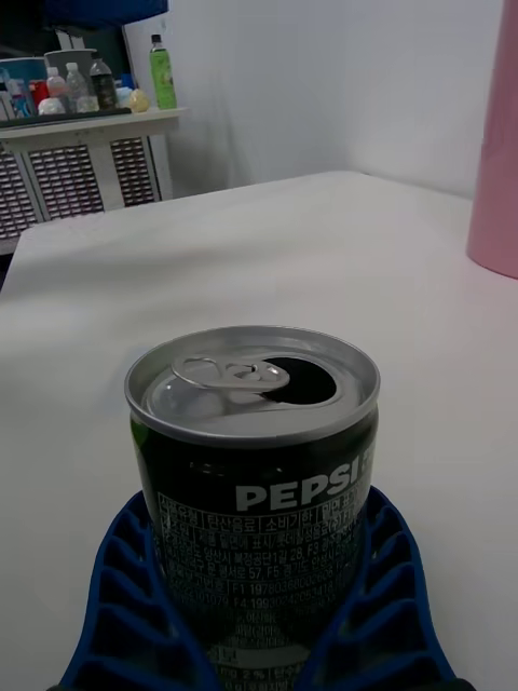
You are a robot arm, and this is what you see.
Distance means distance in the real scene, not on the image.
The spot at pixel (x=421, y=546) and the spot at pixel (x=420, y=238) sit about 38.8 centimeters from each other.
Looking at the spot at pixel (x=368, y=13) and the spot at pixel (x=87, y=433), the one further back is the spot at pixel (x=368, y=13).
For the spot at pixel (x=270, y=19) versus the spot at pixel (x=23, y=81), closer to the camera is the spot at pixel (x=270, y=19).
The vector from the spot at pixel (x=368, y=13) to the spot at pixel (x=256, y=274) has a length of 54.9 centimeters.
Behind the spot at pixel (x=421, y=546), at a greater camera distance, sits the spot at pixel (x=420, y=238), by 30.8 centimeters.
